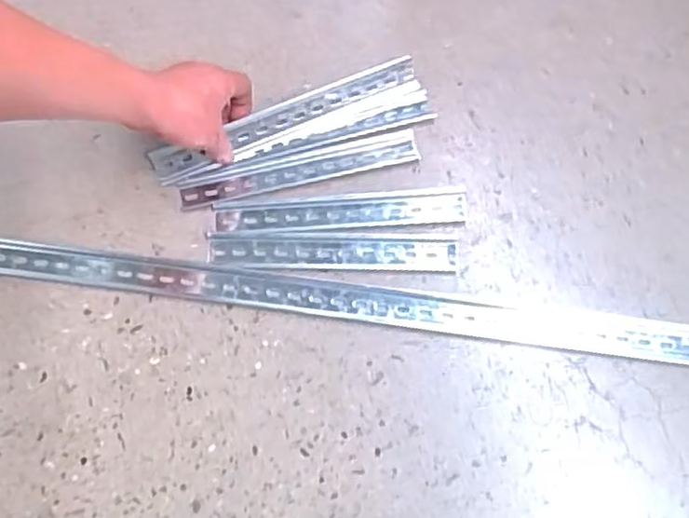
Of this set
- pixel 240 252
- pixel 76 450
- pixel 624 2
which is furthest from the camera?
pixel 624 2

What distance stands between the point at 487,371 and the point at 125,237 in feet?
1.177

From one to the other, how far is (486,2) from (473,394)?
17.06 inches

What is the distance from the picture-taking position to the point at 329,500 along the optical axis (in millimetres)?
551

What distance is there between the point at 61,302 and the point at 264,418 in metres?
0.215

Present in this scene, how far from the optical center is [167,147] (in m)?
0.642

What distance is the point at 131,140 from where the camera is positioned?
26.25 inches

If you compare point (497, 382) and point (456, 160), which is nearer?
point (497, 382)

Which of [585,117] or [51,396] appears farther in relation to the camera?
[585,117]

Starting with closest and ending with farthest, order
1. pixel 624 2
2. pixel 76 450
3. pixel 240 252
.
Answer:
pixel 76 450
pixel 240 252
pixel 624 2

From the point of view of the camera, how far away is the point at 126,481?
55.1 centimetres

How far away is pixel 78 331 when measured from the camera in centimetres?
59.8

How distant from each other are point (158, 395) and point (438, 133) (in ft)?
1.203

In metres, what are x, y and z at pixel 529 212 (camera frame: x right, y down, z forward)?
(0.179, -0.045, 0.648)

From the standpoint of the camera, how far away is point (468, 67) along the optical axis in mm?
705

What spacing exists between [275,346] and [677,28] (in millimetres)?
546

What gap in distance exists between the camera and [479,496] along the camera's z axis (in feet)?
1.819

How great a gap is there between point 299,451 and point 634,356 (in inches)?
12.12

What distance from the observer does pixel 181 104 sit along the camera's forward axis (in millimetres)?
531

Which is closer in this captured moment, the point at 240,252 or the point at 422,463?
the point at 422,463

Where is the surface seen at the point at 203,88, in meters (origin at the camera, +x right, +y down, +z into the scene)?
(-0.118, -0.143, 0.560)

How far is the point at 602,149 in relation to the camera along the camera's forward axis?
2.208 ft

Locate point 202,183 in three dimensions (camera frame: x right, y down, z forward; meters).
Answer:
(-0.139, -0.074, 0.655)
